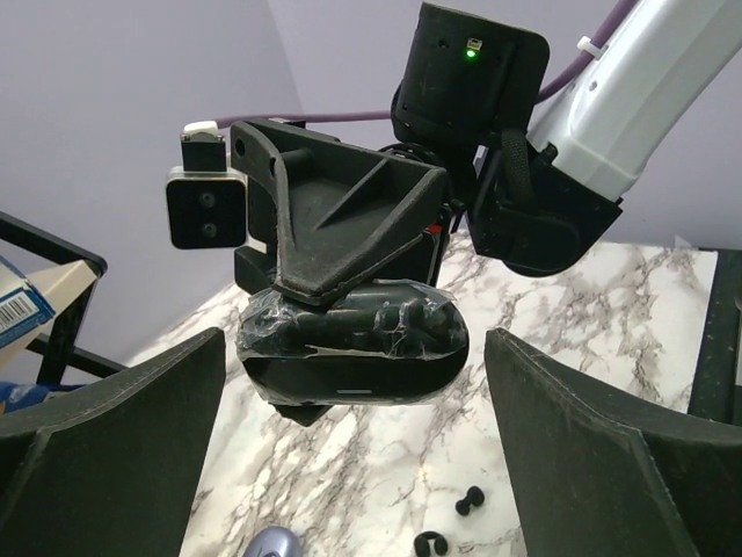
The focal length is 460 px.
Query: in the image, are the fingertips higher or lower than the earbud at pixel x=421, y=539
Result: Higher.
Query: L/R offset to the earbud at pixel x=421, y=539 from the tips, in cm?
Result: Right 4 cm.
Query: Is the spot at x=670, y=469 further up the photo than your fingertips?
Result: No.
